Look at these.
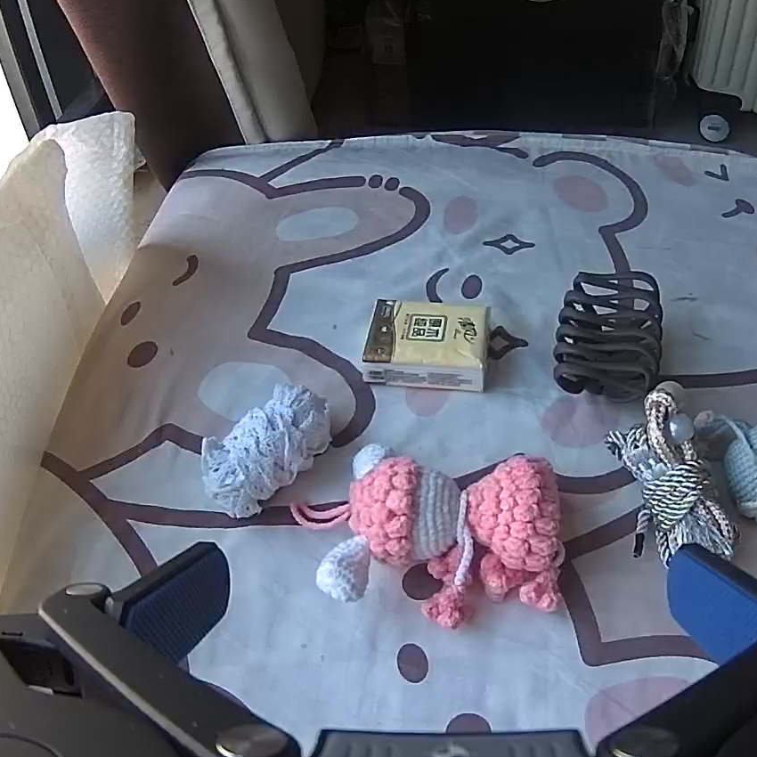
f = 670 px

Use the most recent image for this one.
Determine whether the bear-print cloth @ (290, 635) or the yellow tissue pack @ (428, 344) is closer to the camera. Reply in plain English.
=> The bear-print cloth, it seems.
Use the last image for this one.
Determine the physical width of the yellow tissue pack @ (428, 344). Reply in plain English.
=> 74 mm or so.
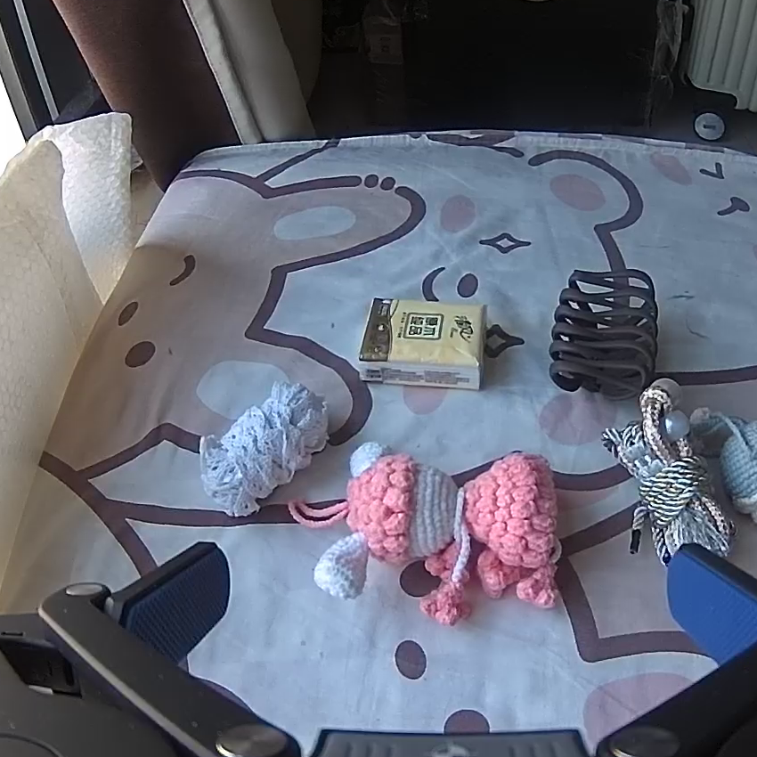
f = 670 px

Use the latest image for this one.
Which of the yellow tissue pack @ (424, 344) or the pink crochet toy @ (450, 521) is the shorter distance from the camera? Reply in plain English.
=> The closer one is the pink crochet toy.
